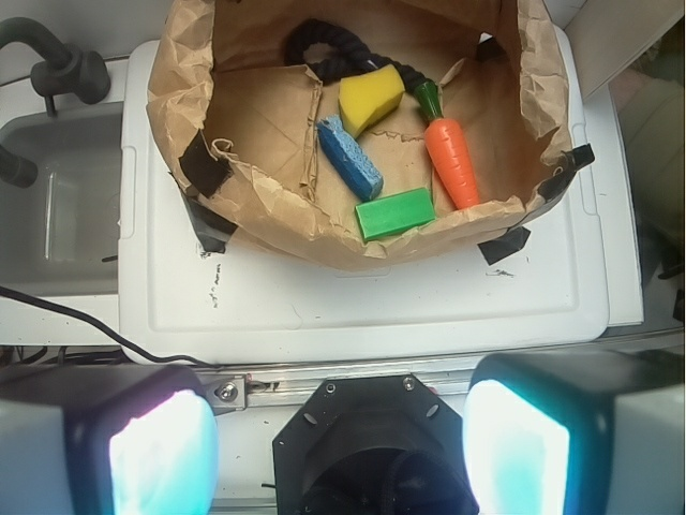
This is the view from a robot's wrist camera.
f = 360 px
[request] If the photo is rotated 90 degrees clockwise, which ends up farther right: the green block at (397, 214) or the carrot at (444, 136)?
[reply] The carrot
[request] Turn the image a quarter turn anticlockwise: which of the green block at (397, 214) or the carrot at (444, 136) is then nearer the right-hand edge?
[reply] The green block
